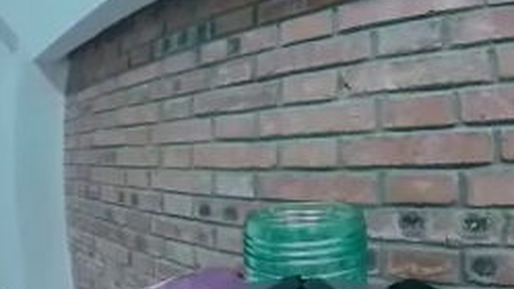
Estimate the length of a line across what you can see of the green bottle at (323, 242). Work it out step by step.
Real size ≈ 5.9 cm
Endpoints: (244, 241), (366, 244)
Apparent size = √((366 − 244)² + (244 − 241)²) = 122 px
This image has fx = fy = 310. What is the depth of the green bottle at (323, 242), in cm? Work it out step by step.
Distance = focal length × real size / apparent size = 310 × 5.9 / 122 = 15.0 cm
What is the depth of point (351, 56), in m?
0.521
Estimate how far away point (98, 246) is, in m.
0.947
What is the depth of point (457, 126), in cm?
43.1
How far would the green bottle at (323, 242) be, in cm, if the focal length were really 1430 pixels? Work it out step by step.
Distance = focal length × real size / apparent size = 1430 × 5.9 / 122 = 69.2 cm
